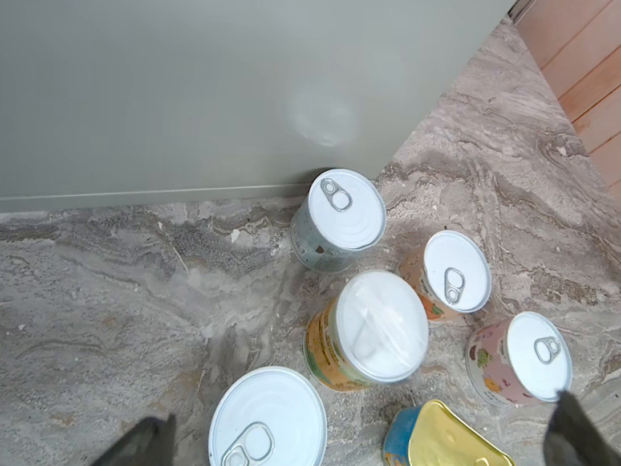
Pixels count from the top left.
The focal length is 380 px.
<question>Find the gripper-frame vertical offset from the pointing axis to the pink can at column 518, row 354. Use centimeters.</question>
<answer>down by 17.6 cm</answer>
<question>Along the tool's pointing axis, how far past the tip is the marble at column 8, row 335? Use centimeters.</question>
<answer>14.1 cm</answer>
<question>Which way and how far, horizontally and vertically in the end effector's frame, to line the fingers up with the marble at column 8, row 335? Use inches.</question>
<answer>left by 9.2 in, down by 3.9 in</answer>
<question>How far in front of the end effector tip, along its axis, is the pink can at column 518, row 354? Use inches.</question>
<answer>7.7 in</answer>
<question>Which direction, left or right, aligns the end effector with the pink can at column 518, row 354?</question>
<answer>right</answer>
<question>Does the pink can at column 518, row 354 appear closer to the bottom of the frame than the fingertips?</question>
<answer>no</answer>
